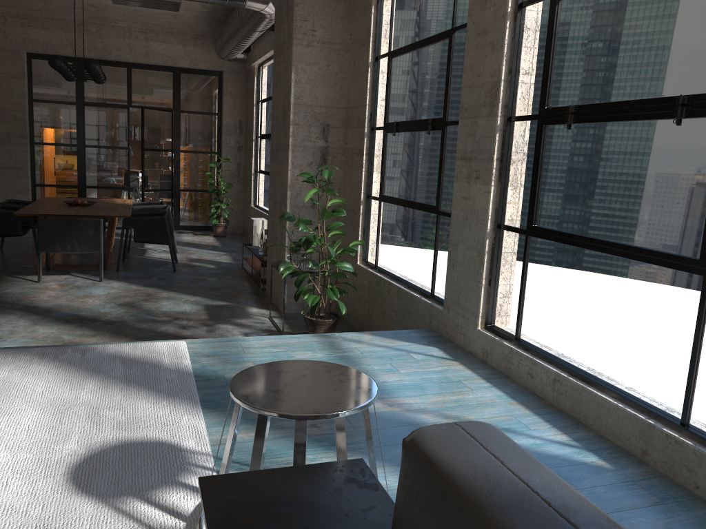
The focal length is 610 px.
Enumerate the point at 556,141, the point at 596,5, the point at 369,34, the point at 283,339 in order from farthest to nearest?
the point at 369,34 → the point at 283,339 → the point at 556,141 → the point at 596,5

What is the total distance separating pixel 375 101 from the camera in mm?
5572

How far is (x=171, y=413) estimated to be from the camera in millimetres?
2700

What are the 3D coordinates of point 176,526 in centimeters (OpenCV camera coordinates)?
(-55, 82, 191)

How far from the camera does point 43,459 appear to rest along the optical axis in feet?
7.38

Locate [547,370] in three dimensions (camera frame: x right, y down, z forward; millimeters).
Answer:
(992, 539, 3114)

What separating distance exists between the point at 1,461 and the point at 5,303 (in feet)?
14.5

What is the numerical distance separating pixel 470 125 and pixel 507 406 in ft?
5.82

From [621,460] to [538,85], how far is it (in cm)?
193

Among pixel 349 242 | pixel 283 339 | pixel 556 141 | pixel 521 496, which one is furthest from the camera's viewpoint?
pixel 349 242

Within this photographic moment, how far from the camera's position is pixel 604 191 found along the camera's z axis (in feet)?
9.27

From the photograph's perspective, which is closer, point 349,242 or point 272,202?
point 349,242

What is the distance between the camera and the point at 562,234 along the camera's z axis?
10.2ft

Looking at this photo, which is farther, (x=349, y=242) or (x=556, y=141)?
(x=349, y=242)

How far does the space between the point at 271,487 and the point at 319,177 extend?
4935 mm

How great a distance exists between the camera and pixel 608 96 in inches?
110

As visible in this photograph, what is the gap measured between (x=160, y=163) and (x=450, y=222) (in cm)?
884

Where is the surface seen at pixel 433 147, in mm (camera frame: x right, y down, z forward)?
(588, -855, 4475)

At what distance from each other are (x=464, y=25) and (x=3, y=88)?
953 centimetres

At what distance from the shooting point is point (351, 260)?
6.01m

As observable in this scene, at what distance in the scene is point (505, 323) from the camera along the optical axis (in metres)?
3.60

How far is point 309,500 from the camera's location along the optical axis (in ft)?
4.57

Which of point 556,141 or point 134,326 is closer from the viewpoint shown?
point 556,141
